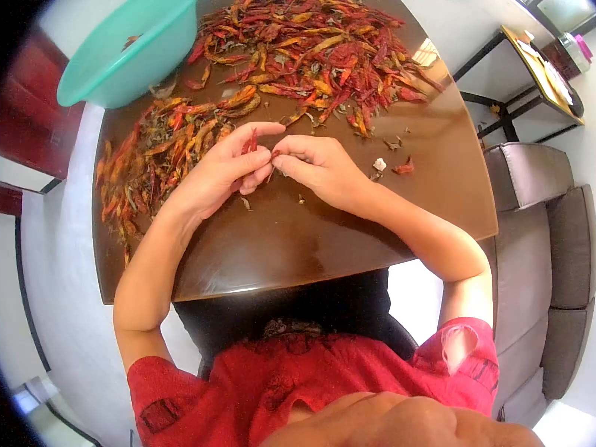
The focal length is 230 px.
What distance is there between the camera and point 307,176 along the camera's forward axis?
9.51 inches

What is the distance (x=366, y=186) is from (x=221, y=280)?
0.24 metres

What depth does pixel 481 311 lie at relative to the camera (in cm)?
22.4

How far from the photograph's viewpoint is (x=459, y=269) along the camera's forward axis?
0.26 meters

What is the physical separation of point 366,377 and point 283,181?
29.0 cm

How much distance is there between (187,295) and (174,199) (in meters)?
0.16

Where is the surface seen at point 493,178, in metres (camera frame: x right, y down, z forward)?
(0.734, -0.180, 0.621)

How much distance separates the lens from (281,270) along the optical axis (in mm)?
330

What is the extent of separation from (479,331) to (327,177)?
271 mm

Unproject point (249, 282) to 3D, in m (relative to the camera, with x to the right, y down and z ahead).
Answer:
(-0.072, 0.085, 0.322)

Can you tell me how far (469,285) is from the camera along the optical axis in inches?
9.90

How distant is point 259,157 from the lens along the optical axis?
24.2 centimetres

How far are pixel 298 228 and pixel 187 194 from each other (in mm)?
164

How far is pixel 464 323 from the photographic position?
0.701 ft

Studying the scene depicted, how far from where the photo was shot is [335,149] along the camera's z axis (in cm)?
23.7

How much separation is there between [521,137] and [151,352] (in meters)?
2.32

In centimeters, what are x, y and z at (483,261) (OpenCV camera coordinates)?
(27.4, 5.6, 25.6)

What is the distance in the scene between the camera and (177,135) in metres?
0.30
